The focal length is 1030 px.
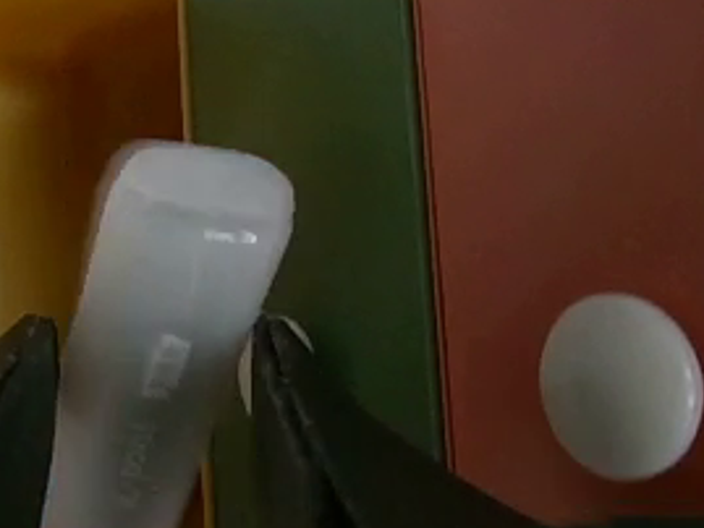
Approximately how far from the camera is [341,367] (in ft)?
0.567

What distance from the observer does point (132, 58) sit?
0.887 ft

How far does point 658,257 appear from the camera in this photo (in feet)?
0.408

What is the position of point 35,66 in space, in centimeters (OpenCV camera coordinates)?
(-8.6, -5.4, 26.9)

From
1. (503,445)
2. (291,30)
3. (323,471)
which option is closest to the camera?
(323,471)

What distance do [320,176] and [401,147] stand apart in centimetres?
2.2

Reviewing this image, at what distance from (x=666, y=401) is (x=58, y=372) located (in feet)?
0.258

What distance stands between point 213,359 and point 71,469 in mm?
27

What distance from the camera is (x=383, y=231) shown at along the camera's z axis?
0.163 m

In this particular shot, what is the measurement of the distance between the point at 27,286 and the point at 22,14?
7.4 centimetres

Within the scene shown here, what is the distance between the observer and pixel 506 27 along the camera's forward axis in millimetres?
142

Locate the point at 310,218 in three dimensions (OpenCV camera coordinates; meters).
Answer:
(-0.008, -0.008, 0.179)

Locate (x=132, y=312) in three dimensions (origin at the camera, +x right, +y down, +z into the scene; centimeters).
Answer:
(-3.0, 0.7, 13.6)

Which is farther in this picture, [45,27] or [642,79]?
[45,27]

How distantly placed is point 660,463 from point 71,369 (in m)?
0.077

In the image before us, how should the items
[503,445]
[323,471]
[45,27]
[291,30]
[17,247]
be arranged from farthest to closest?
[17,247]
[45,27]
[291,30]
[503,445]
[323,471]

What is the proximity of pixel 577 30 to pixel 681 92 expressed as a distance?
1.7cm

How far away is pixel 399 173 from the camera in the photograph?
0.160 m

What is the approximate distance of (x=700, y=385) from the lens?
119 mm

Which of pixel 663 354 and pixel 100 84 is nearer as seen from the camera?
pixel 663 354

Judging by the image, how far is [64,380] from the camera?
143mm

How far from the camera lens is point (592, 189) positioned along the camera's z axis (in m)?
0.131

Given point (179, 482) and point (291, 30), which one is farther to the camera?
point (291, 30)
